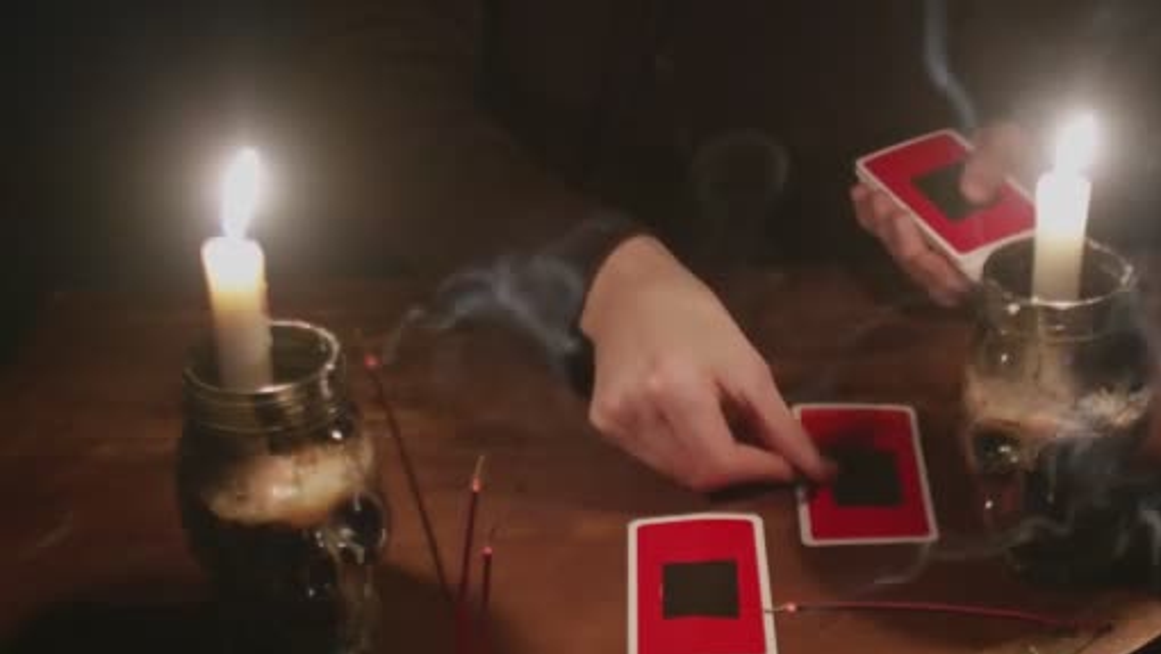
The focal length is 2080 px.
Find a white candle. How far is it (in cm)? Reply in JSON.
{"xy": [240, 283], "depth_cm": 73.4}
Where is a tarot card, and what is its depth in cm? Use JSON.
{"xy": [945, 201], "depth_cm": 99.9}
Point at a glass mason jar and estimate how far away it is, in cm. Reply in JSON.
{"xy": [283, 509], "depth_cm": 75.9}
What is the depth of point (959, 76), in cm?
126.6
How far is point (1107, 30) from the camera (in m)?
1.24
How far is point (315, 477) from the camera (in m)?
0.76
